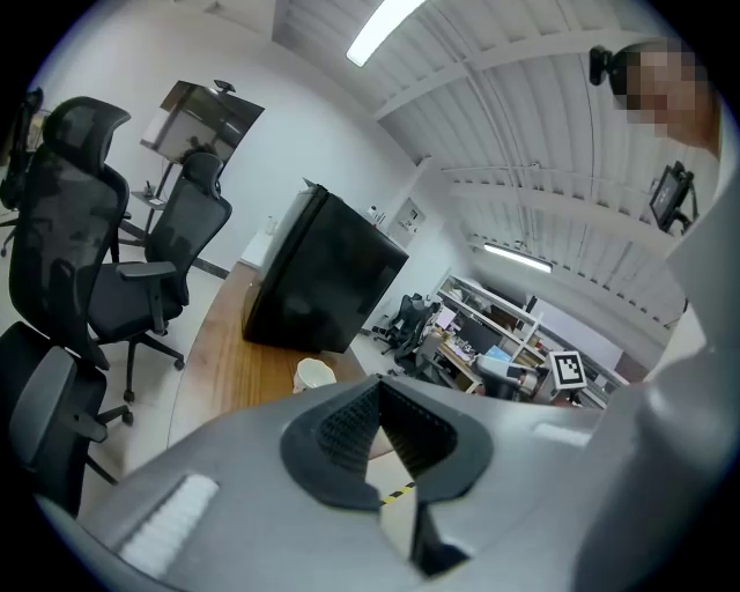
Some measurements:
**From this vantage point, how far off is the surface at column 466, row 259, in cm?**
Estimated at 362 cm.

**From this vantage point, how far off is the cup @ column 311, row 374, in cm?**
Estimated at 44 cm.

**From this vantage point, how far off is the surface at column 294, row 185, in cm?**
Estimated at 164 cm.

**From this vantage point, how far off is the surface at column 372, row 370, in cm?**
Estimated at 206 cm.

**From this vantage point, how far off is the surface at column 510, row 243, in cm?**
Estimated at 281 cm.

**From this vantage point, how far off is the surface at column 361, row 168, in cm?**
Estimated at 187 cm.

